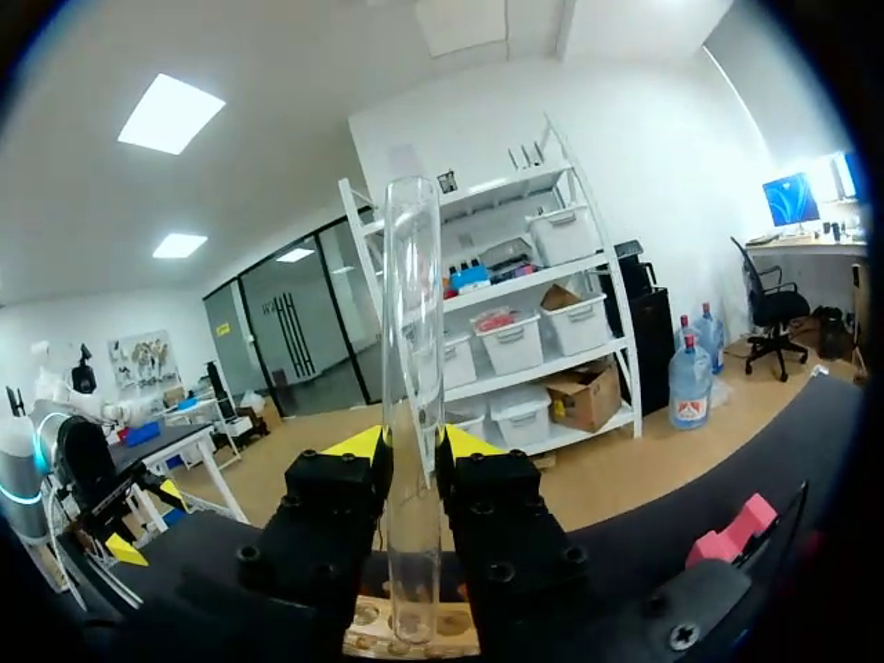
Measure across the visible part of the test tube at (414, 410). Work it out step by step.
Physical size: about 1.9 cm
Edge pixels: (384, 410), (442, 410)
Size in the image = 442 - 384 = 58 px
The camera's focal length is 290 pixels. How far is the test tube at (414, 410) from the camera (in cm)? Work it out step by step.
Distance from the camera = focal length * physical size / size in the image = 290 * 1.9 / 58 = 9.5 cm
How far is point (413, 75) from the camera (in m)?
1.552
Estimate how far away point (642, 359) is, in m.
1.274
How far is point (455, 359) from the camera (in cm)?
135.0
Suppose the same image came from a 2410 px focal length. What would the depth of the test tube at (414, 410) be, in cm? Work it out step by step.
Distance from the camera = focal length * physical size / size in the image = 2410 * 1.9 / 58 = 78.9 cm
